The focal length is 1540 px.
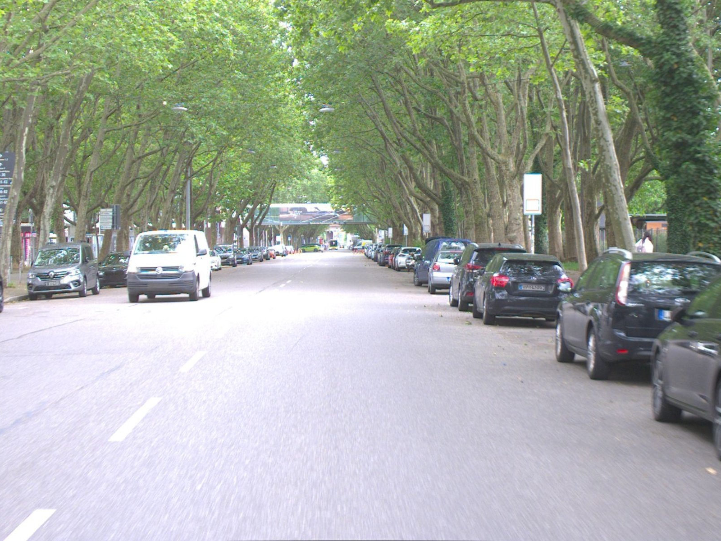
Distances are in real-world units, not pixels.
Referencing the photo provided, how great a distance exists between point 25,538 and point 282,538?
4.31 feet

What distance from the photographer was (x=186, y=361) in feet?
62.3

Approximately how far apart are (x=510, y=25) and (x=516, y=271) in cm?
1205

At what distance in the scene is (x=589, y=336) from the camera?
19.2 m

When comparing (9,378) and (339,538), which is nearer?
(339,538)

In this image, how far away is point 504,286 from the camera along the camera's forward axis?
98.3ft

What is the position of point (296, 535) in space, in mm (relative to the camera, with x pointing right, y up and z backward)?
(-337, -1380, -8097)

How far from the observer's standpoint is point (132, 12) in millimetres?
50999

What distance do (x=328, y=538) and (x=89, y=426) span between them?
5035mm

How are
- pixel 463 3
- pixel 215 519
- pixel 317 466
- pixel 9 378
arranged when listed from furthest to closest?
1. pixel 463 3
2. pixel 9 378
3. pixel 317 466
4. pixel 215 519

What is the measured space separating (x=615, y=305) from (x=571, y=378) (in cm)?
104

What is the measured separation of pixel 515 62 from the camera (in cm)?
5038

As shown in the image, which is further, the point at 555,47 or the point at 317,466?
the point at 555,47

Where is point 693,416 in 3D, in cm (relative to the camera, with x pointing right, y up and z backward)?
(294, -128, -1365)

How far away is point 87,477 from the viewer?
9.94 m

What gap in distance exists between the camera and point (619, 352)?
17.6 metres

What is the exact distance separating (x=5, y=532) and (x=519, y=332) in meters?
19.2

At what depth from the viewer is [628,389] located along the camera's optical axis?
17.0m

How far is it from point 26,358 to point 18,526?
1188 centimetres

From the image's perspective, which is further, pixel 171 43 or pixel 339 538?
pixel 171 43

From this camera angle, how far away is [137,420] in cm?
1298

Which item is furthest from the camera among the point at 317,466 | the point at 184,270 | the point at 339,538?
the point at 184,270

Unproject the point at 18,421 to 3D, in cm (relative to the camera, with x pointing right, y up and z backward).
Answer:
(-290, -127, -1307)
